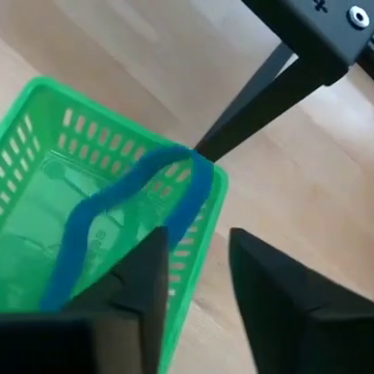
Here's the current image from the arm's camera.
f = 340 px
Q1. how far is the green basket located at (42, 222) away from the gripper tips
(Unit: inches)
A1. 4.8 in

